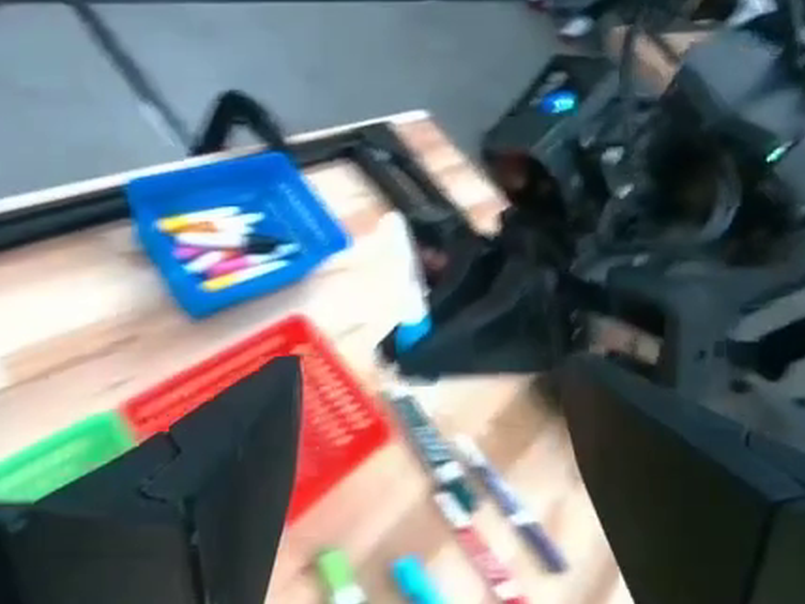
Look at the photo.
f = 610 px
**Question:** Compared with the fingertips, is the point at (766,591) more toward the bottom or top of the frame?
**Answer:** bottom

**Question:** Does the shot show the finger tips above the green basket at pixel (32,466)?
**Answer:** yes

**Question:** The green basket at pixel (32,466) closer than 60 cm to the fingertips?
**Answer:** yes

